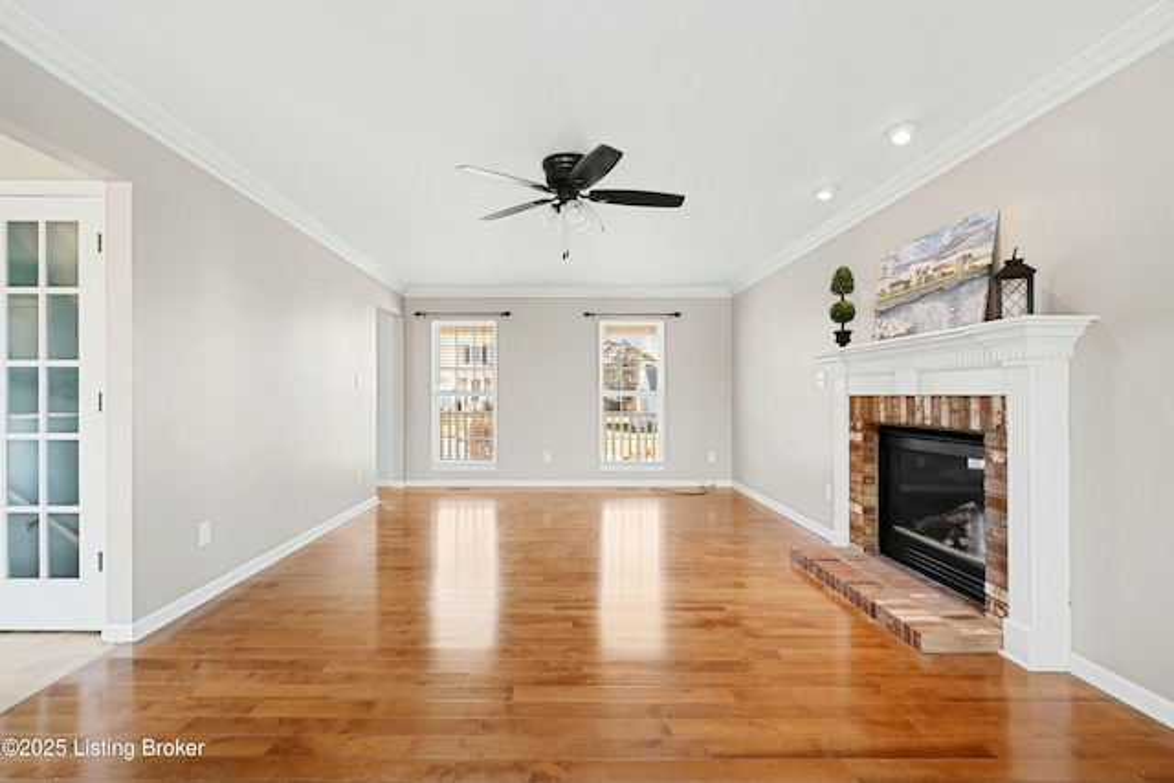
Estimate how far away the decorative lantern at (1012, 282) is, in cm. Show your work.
Edges: (1015, 247), (1020, 316)
True span ≈ 31.1 cm
Span in pixels = √((1020 − 1015)² + (316 − 247)²) = 69 px
Focal length ≈ 600 px
Depth = focal length × true span ÷ span in pixels = 600 × 31.1 ÷ 69 = 270.4 cm
